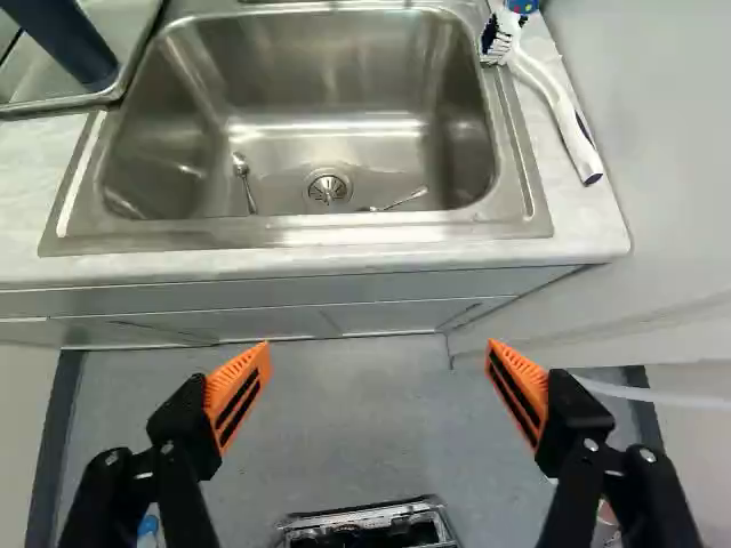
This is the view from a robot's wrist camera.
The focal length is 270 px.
Q: quick check: the sink at pixel column 331, row 67 or pixel column 602, row 214 closer to cam?
A: pixel column 602, row 214
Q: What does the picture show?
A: Two orange and black robot grippers are in front of a stainless steel sink with a couple of utensils in it and a white-handled brush on the counter beside it.
Q: Check the photo: how much farther is pixel column 520, row 81 than pixel column 671, row 327, in inches? Roughly is fine.
A: 4 inches
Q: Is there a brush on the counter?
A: Yes, on the right side.
Q: camera to pixel column 122, row 394 distance pls
(in inches) Roughly is fine.
A: 43 inches
Q: I'm trying to figure out if pixel column 257, row 130 or pixel column 412, row 335 is closer to the camera. Which?
A: pixel column 257, row 130
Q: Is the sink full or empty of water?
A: The sink has no standing water in it.
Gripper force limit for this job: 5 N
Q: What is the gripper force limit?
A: 5 N
